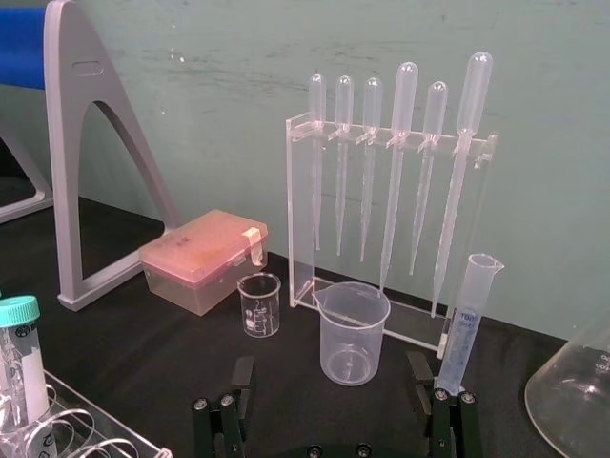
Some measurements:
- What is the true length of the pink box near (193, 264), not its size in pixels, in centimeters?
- 13.9 cm
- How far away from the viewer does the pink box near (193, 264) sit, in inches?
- 14.2 in
